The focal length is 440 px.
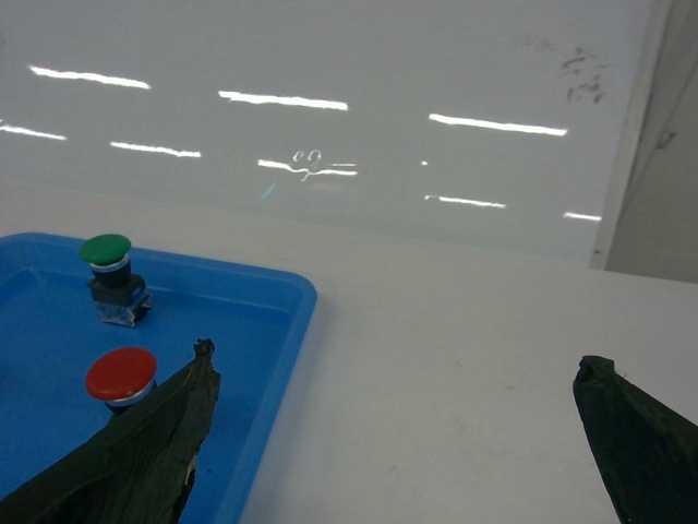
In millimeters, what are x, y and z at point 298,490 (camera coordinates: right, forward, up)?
(-39, 289, -147)

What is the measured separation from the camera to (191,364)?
0.306 feet

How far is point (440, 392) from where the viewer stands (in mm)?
364

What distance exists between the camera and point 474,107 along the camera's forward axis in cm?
52.4

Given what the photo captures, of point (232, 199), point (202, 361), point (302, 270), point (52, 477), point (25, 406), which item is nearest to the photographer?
point (52, 477)

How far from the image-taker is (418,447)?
0.323m

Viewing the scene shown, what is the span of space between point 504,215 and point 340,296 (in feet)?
0.805

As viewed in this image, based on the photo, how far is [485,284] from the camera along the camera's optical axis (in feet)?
1.599

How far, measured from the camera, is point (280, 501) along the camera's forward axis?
11.14 inches

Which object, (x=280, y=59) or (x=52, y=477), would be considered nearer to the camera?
(x=52, y=477)

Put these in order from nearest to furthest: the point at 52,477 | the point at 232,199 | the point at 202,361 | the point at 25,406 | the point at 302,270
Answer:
1. the point at 52,477
2. the point at 202,361
3. the point at 25,406
4. the point at 302,270
5. the point at 232,199

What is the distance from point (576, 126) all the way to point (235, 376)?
477 millimetres

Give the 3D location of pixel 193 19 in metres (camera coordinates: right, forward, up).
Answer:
(-0.202, 0.536, 0.316)

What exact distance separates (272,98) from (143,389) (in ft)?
1.349

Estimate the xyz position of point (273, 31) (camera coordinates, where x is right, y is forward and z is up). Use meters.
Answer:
(-0.102, 0.529, 0.296)

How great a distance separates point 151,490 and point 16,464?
29.4cm

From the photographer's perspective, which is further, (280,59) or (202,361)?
(280,59)

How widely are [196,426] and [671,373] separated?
1.490 feet

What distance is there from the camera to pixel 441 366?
387 millimetres

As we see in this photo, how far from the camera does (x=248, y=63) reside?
0.541m

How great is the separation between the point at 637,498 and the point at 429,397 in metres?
0.284

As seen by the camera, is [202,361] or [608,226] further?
[608,226]

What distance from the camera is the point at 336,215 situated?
566 mm
